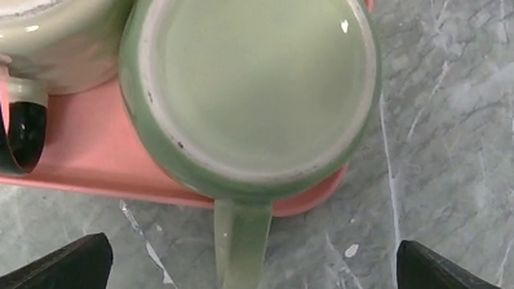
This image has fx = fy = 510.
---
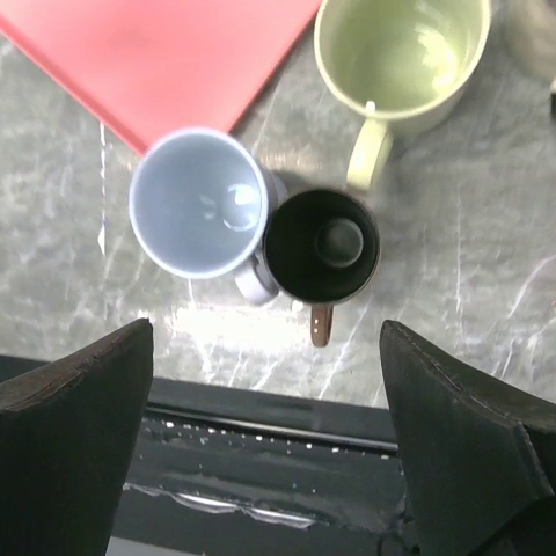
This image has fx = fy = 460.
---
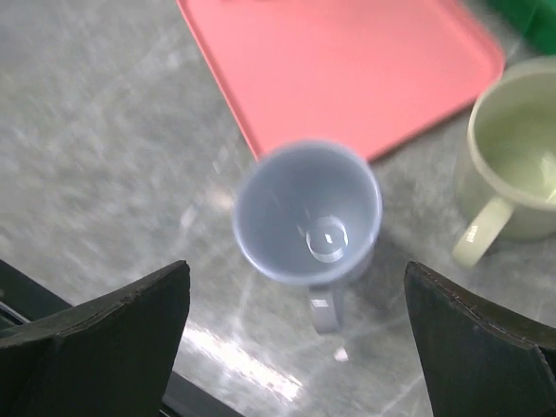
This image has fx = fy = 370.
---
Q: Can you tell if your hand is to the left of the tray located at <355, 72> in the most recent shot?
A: Yep.
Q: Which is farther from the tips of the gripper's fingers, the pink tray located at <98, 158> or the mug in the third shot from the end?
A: The pink tray.
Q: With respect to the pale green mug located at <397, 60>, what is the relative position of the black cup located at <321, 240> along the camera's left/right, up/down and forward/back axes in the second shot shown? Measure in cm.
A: Left: 5.0 centimetres, down: 12.1 centimetres and forward: 2.3 centimetres.
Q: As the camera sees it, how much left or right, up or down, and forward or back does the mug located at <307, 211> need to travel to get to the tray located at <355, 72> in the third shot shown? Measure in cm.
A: Right: 4.3 centimetres, up: 12.9 centimetres and forward: 6.8 centimetres.
